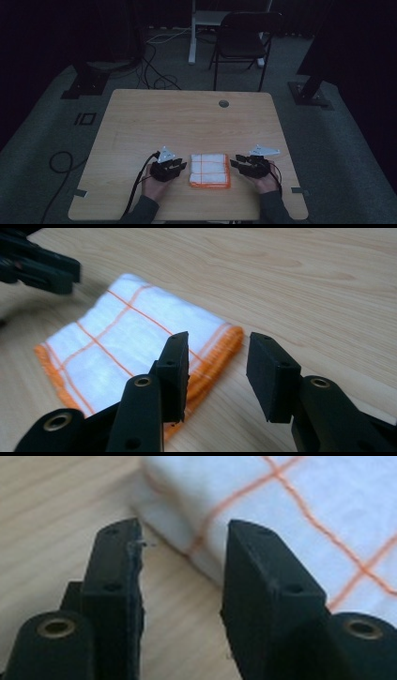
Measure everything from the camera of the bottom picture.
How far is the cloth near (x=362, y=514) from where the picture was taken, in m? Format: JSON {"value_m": 0.167}
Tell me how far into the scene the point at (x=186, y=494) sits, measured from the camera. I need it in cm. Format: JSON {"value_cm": 14.3}
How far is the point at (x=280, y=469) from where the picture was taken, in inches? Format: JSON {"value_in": 6.3}
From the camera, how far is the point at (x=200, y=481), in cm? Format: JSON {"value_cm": 14.4}
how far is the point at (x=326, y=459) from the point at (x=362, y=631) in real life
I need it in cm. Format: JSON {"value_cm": 10.9}
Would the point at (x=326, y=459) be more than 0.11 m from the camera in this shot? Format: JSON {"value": true}
